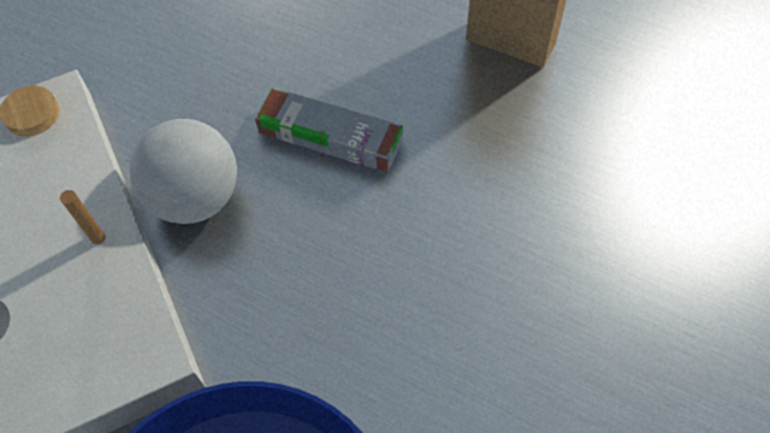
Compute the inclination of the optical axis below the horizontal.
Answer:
61°
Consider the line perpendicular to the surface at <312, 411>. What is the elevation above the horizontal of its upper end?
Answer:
23°
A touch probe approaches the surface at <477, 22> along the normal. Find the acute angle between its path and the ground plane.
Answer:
0°
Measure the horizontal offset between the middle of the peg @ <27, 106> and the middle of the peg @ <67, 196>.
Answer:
3.8 in
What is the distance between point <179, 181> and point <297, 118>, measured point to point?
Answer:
3.5 in
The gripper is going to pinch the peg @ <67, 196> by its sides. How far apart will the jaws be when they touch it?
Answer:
0.3 in
